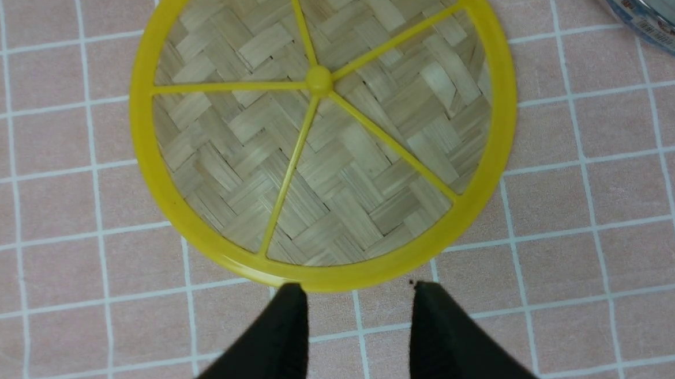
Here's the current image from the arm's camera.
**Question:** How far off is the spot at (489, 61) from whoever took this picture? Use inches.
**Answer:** 11.5

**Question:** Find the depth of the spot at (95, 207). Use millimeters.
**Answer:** 305

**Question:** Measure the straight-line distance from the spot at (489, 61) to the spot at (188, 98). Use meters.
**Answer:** 0.169

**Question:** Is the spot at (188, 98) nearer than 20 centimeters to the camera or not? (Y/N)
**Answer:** N

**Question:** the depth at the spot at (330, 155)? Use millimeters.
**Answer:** 276

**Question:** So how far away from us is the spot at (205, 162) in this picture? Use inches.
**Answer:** 11.2

